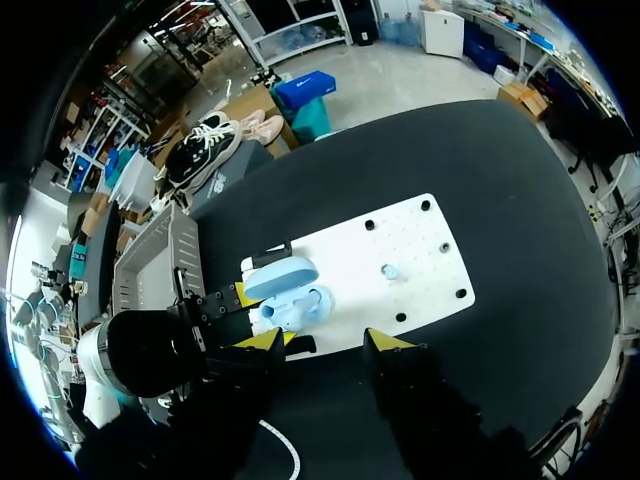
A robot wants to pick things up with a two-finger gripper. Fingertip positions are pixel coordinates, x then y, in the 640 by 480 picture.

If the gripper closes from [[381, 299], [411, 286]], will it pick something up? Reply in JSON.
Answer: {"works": false, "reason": "slips"}

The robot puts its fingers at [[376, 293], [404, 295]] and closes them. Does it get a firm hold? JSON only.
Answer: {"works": false, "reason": "misses"}

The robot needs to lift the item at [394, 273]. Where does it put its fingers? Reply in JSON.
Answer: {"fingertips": [[376, 275], [404, 274]]}

